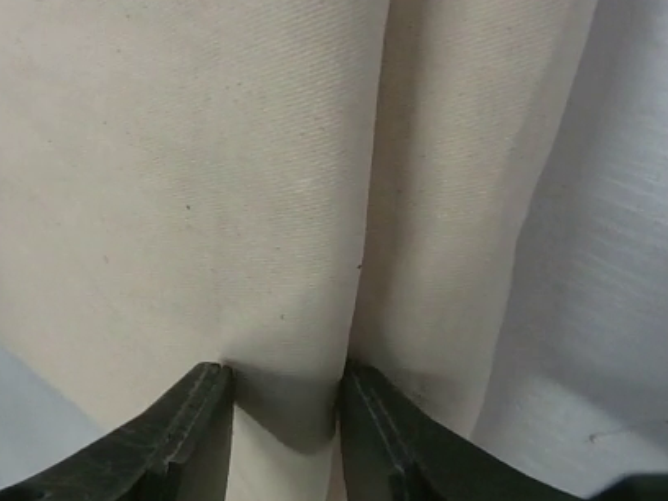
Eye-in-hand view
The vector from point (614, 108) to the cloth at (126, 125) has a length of 0.10 m.
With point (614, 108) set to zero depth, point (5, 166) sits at 0.05 m.
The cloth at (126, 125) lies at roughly 0.14 m from the camera.
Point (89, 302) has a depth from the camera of 0.18 m.
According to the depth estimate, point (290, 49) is 0.11 m from the camera.
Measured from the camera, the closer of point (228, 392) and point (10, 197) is point (228, 392).
